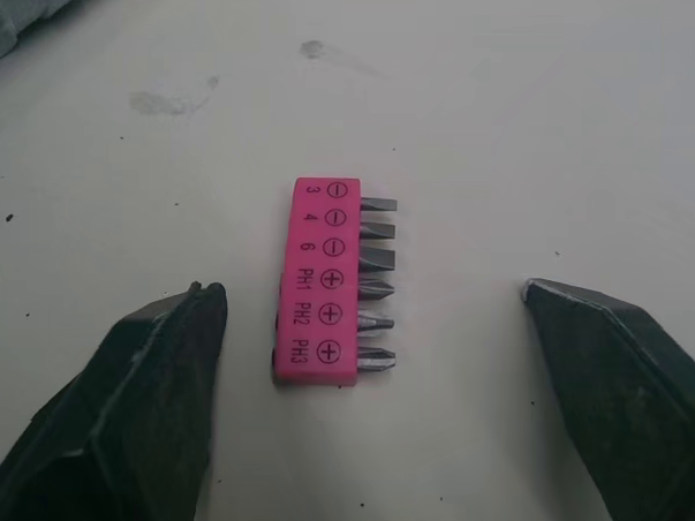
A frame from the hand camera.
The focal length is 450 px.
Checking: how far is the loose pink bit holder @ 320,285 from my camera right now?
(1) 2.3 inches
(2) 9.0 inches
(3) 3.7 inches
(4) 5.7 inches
3
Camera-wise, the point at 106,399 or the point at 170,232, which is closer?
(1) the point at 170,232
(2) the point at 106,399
2
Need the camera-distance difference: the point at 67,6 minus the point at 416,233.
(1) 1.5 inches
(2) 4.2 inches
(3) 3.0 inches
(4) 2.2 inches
1
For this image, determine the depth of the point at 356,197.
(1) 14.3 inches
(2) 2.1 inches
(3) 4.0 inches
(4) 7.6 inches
3
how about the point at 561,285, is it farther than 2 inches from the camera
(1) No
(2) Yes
2
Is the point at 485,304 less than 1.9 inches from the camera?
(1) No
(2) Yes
1
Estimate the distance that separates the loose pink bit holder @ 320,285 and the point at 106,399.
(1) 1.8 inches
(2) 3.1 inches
1
